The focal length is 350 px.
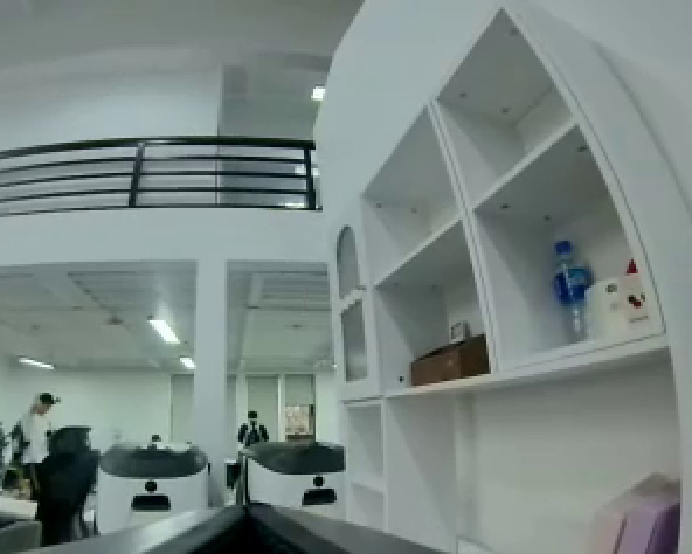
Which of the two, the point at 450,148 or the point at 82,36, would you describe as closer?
the point at 450,148

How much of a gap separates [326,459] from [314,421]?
3300 mm

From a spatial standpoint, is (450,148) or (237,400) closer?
(450,148)

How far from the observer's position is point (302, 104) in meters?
4.254

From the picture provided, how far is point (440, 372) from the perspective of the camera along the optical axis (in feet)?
2.738

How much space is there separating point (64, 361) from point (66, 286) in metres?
2.519

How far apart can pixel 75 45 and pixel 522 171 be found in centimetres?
474.3

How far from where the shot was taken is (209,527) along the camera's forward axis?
7.8 cm

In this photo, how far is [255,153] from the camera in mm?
3314

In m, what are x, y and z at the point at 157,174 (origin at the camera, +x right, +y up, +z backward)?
(-1.646, 0.983, -2.837)

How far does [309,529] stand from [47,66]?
5201mm

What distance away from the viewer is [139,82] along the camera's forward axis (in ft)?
11.454

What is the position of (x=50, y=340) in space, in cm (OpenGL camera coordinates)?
(-433.5, -85.4, -394.5)

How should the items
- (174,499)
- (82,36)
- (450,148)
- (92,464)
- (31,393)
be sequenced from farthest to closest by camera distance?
(31,393) > (82,36) > (92,464) > (174,499) > (450,148)

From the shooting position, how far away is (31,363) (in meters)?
3.905

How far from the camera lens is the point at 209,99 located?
12.043 ft

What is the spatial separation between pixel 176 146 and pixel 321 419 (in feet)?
12.589

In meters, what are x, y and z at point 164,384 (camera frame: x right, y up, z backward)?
(-2.672, -1.604, -4.593)

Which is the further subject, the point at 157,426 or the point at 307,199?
the point at 157,426

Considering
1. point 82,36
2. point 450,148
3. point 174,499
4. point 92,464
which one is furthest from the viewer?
point 82,36

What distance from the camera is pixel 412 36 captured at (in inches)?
58.54

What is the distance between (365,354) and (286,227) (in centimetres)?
192.1

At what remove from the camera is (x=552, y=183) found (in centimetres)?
63.3
